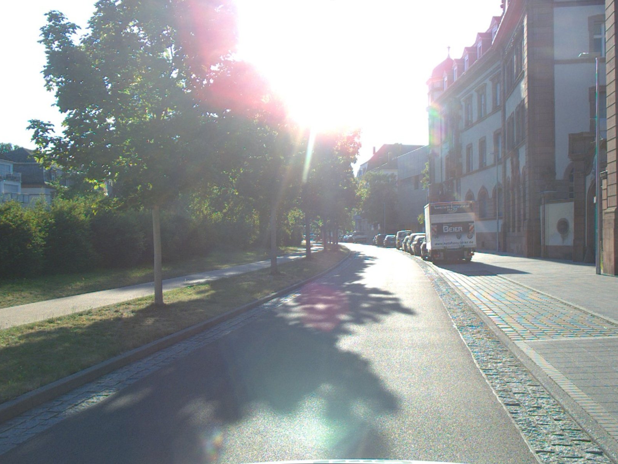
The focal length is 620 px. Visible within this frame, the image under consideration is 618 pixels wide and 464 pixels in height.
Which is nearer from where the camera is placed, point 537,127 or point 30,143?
point 30,143

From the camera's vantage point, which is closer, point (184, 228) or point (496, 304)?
point (496, 304)

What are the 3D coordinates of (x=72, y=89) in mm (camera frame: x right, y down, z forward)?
(-4235, -2444, 11327)

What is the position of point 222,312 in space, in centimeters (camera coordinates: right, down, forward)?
(-172, 152, 1247)

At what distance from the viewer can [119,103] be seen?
38.5 feet

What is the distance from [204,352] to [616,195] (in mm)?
16614

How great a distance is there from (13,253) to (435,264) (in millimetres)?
20360

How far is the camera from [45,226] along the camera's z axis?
62.5ft

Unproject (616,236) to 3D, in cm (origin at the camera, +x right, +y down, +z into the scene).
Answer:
(1000, 14, 1996)

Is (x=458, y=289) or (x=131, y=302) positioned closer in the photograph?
(x=131, y=302)

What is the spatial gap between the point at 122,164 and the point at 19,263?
29.3 feet

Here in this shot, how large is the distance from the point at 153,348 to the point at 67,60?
5537 mm

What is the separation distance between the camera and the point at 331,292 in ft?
57.7

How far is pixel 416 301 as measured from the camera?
14541 mm

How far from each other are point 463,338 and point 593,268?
643 inches

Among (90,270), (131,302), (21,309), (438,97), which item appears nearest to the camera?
(21,309)

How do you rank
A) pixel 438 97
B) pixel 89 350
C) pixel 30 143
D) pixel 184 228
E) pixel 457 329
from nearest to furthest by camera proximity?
pixel 89 350, pixel 457 329, pixel 30 143, pixel 184 228, pixel 438 97

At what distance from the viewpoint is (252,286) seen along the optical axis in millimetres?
18339

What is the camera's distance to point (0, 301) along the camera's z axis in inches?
558

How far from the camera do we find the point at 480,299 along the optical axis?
14.5 m

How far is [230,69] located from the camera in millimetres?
10546

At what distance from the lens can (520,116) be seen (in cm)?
3930

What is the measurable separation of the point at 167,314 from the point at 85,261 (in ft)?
34.6
